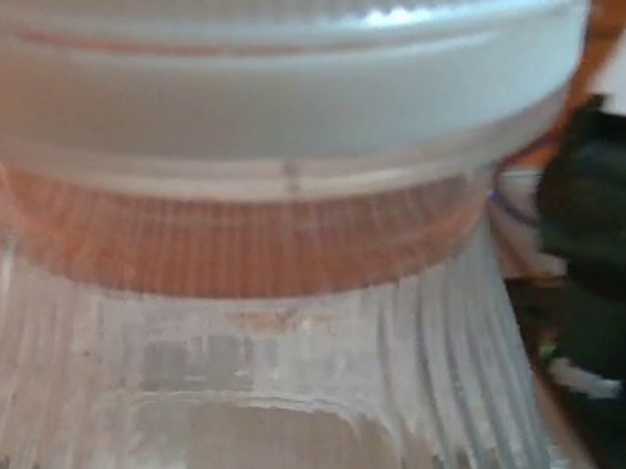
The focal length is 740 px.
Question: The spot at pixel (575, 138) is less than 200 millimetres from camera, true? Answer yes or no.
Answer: no

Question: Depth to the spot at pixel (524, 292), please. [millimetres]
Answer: 516 millimetres

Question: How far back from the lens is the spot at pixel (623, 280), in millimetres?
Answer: 383 millimetres

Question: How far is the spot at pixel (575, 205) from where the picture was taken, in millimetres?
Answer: 375 millimetres

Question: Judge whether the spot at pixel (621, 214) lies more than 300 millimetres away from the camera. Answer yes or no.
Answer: yes

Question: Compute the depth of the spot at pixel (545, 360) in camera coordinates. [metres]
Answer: 0.446 metres

